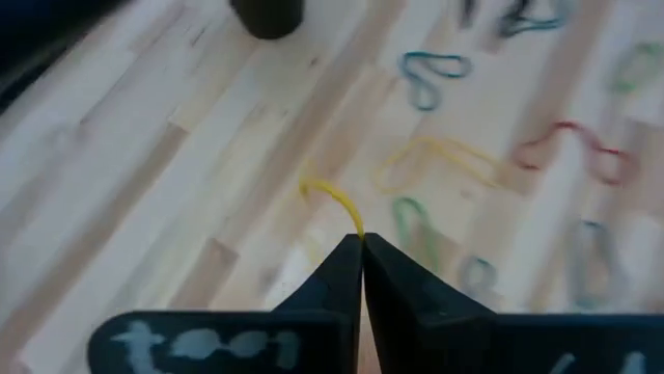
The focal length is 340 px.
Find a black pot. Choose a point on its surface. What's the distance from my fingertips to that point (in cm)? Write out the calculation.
Where the fingertips would meet: pixel (365, 249), depth ≈ 11.0 cm
Black pot: pixel (271, 17), depth ≈ 37.9 cm
Ahead = object depth - fingertip depth = 37.9 - 11.0 = 26.9 cm
Right of the fingertips ≈ -8.2 cm
Down from the fingertips ≈ -21.6 cm
Distance = √(ahead² + right² + down²) = √(26.9² + (-8.2)² + (-21.6)²) = 35.5 cm
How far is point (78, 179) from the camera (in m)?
0.370
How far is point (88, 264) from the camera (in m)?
0.337
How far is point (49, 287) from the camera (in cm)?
33.1
